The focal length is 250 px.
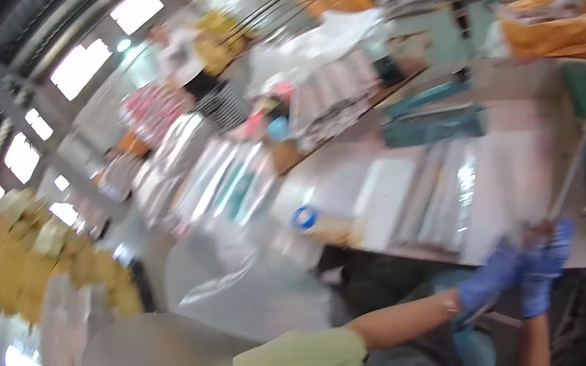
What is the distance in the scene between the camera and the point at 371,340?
0.983 feet

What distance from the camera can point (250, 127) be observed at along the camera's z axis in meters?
1.312

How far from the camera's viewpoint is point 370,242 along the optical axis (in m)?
0.591

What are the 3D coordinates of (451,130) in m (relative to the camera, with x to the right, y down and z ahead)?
(0.411, -0.132, 0.545)

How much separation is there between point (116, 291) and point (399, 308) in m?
3.506

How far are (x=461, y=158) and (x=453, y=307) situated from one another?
1.284ft

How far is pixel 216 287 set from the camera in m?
0.513

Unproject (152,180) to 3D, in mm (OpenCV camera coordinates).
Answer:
(-1277, 5, 1994)

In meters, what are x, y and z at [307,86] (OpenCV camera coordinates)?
(0.049, -0.343, 0.841)

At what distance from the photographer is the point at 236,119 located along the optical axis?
135.8 cm

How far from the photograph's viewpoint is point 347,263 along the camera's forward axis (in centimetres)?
98.8

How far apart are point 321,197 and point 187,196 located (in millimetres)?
1019

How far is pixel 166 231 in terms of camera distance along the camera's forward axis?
1590 mm

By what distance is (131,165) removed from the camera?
5.748 meters

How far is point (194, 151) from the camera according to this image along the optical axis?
175.7cm
